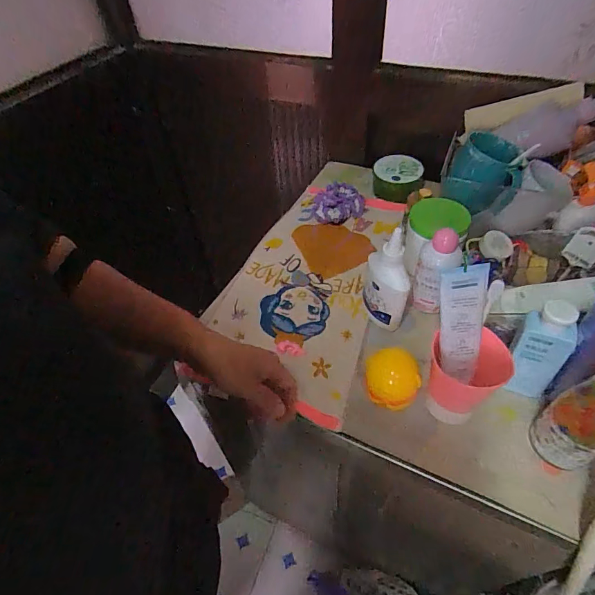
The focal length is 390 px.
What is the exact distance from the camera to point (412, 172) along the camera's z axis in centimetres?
77.3

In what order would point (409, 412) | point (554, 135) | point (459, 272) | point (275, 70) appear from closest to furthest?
point (459, 272) < point (409, 412) < point (554, 135) < point (275, 70)

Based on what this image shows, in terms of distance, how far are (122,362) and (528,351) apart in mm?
453

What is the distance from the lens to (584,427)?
38.7 cm

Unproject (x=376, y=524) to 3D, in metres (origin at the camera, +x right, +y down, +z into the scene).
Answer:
(0.223, 0.634, 1.099)

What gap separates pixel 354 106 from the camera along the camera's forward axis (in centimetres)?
87.5

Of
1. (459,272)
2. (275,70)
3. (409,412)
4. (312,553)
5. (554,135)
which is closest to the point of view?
(459,272)

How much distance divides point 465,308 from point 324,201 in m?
0.409

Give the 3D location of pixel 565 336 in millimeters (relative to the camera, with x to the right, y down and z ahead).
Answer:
(292, 42, 417)

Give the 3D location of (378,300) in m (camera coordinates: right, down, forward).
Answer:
(0.117, 0.004, 0.561)

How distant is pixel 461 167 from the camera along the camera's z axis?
60.0cm

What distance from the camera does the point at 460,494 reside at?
1.446ft

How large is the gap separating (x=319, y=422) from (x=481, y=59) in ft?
2.674

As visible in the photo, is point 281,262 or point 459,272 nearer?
point 459,272

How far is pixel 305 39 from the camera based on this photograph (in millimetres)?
723

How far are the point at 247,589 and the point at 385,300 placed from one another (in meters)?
0.978

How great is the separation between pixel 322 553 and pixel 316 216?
0.946 metres

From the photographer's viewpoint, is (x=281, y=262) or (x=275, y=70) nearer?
(x=281, y=262)

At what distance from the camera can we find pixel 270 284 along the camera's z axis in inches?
26.03

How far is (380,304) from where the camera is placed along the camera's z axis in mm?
562

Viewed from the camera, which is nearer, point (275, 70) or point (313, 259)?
point (313, 259)

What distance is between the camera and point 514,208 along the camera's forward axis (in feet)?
1.989

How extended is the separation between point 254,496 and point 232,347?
91.7cm
